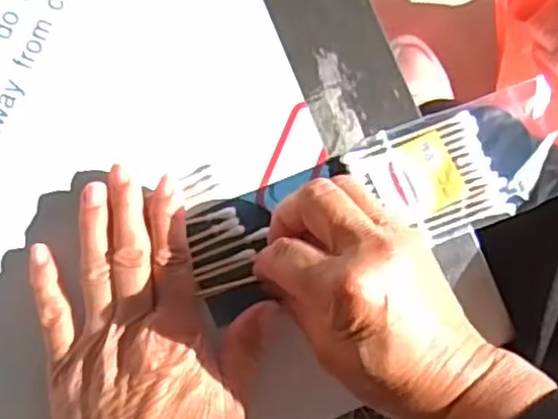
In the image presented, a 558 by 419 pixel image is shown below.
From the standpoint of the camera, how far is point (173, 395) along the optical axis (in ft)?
1.047

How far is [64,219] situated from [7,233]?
0.096 feet

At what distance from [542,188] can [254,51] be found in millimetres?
173

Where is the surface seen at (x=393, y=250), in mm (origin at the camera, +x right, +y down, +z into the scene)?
(50, 18, 305)

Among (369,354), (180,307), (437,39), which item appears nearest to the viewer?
(369,354)

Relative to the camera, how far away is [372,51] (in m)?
0.389

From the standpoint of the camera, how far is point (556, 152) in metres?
0.376

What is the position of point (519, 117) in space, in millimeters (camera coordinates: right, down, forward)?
(132, -50, 386)

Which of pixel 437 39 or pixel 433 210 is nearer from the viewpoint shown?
pixel 433 210

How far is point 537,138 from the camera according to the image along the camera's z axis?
38.3 cm

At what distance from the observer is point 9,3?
0.382 metres

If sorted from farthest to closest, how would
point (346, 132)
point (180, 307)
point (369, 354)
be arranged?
point (346, 132)
point (180, 307)
point (369, 354)

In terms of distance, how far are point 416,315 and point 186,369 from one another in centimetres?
10.9

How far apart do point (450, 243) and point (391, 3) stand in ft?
1.875

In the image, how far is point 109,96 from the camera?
0.379 m

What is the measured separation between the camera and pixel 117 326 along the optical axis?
1.107ft

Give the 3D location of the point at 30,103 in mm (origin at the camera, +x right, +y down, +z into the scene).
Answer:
(-133, -57, 375)

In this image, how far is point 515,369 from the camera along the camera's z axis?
12.04 inches

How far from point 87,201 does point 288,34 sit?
0.142m

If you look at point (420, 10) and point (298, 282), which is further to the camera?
point (420, 10)

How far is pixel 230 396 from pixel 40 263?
0.117 meters

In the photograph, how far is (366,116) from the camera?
0.383 m

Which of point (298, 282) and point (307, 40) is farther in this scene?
point (307, 40)
